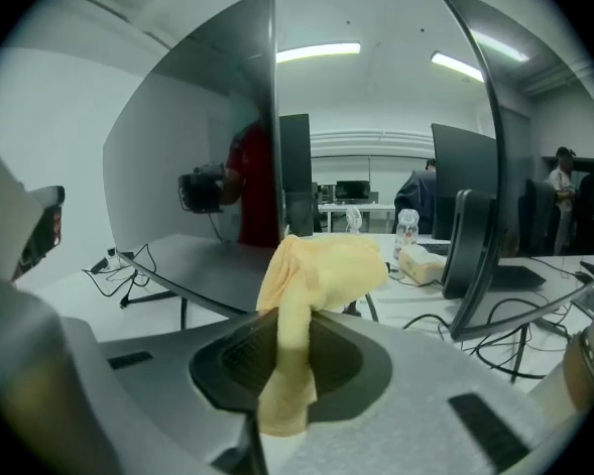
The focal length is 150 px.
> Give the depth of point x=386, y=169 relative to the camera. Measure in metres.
about 2.90 m
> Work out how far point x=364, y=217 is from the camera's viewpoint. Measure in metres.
about 3.29 m
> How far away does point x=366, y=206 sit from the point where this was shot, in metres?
about 2.66 m
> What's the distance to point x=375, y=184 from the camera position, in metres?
about 3.04 m
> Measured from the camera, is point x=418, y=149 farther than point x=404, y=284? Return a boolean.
true
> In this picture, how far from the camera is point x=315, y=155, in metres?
about 3.16 m
